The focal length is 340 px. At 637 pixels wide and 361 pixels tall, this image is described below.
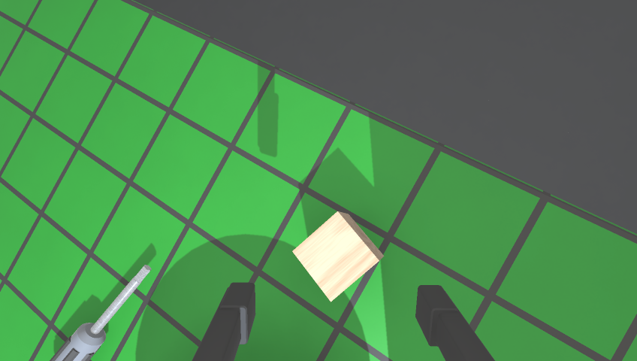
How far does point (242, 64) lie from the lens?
0.755 ft

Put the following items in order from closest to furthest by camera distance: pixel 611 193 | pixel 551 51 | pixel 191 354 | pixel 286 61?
pixel 191 354, pixel 611 193, pixel 551 51, pixel 286 61

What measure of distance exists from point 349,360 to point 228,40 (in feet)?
3.37

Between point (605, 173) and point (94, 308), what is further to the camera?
point (605, 173)

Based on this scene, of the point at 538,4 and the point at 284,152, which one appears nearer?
the point at 284,152

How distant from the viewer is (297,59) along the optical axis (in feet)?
3.15

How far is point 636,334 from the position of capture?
0.16m

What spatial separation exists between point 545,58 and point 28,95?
94.3 cm

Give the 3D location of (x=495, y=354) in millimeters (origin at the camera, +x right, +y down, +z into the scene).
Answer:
(87, 86, 170)

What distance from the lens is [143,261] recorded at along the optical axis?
229 millimetres

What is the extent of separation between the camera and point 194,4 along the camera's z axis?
1081 millimetres

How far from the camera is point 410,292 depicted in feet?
0.60

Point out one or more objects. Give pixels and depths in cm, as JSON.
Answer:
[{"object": "block", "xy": [337, 254], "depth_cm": 16.6}, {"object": "screwdriver", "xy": [95, 332], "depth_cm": 21.7}]

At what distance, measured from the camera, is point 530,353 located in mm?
166

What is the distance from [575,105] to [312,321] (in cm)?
84.8

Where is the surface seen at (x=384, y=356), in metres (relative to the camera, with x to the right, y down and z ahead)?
(0.035, 0.093, 0.182)

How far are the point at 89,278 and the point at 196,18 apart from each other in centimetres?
103.4

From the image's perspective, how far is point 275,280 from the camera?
0.668 feet
